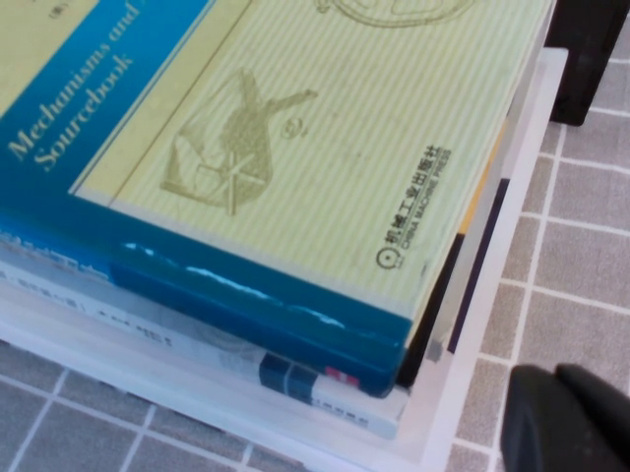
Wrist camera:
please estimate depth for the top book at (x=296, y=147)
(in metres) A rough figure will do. 0.18
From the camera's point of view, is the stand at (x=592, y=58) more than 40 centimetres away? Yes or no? no
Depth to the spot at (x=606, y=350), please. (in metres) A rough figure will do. 0.26
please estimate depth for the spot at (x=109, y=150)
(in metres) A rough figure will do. 0.19
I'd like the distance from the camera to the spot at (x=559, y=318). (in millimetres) 267
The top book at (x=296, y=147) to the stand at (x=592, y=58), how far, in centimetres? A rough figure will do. 18
